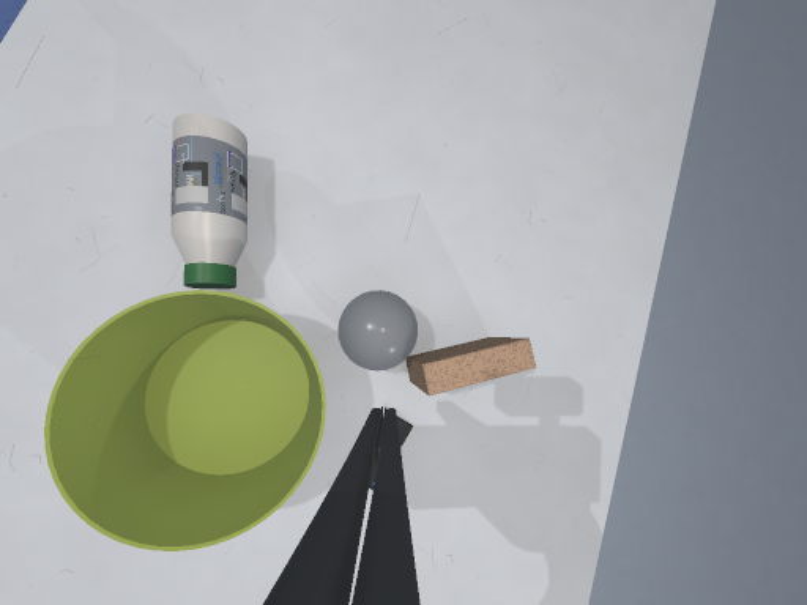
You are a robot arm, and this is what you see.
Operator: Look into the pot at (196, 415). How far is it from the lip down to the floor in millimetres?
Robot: 53 mm
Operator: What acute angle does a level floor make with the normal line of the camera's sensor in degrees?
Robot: 78 deg
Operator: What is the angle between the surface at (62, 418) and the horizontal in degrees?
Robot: 79 deg
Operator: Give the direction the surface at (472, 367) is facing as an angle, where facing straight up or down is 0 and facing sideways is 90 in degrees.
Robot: 0 deg
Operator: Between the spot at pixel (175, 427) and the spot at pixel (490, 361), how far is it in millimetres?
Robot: 219 mm
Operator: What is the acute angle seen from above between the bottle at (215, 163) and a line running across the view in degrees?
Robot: 87 deg
